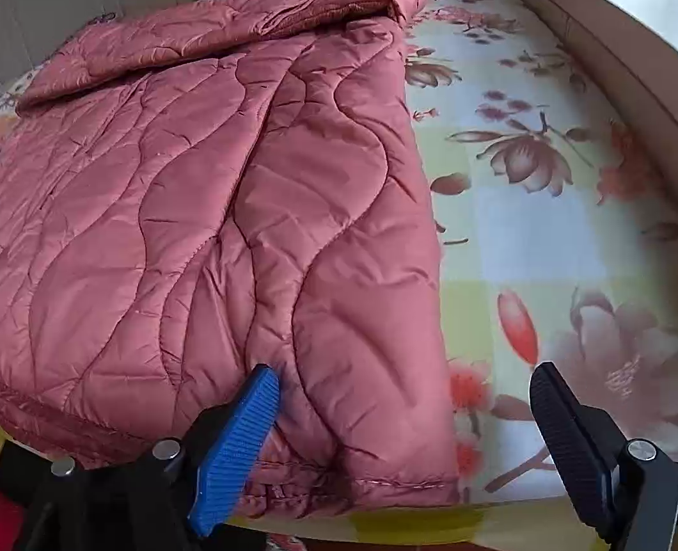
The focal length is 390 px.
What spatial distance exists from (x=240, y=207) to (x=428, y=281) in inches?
3.36

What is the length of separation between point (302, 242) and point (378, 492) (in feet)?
0.287

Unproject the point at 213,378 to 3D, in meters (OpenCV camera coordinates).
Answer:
(-0.043, 0.034, 0.125)

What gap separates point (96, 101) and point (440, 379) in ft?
1.294

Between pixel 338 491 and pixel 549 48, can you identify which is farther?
pixel 549 48

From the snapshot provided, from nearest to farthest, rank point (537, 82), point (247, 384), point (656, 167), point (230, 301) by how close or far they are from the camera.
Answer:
point (247, 384), point (230, 301), point (656, 167), point (537, 82)

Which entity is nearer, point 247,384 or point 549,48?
point 247,384

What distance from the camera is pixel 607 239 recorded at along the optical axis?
15.4cm

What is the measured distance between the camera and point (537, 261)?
15.5 cm

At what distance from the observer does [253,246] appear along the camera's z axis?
0.480 ft

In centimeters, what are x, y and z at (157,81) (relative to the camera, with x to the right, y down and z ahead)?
(-17.1, -17.0, 29.8)

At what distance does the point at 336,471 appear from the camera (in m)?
0.108

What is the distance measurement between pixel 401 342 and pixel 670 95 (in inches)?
8.16

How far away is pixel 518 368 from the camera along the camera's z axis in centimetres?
13.0

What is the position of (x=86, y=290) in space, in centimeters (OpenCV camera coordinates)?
(-11.8, 0.7, 15.5)

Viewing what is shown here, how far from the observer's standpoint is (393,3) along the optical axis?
0.251m

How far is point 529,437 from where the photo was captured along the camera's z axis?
11.4 centimetres

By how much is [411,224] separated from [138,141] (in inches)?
7.96

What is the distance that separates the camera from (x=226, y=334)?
0.134m

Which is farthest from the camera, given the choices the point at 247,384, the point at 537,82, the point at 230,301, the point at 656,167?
the point at 537,82

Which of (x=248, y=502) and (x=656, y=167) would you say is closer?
(x=248, y=502)

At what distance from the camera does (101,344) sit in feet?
0.448

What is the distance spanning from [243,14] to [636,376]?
0.381 meters
